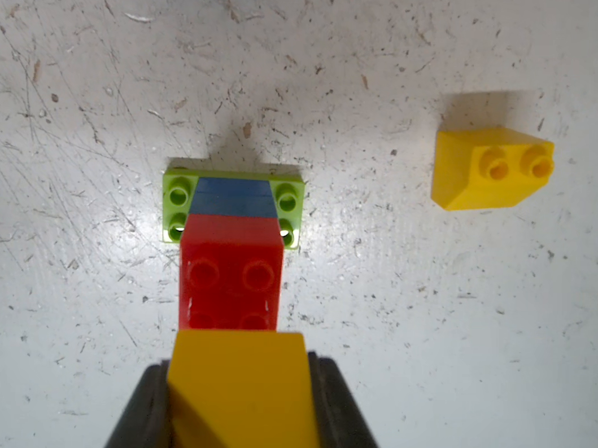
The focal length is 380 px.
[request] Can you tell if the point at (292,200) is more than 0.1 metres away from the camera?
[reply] yes
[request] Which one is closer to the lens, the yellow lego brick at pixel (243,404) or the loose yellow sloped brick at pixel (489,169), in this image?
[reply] yellow lego brick
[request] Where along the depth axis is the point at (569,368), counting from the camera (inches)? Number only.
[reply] 10.0
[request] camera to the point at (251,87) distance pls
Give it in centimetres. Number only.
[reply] 16.3
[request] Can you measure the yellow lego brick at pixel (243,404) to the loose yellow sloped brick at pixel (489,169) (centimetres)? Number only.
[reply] 12.8
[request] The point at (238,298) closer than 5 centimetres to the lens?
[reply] no
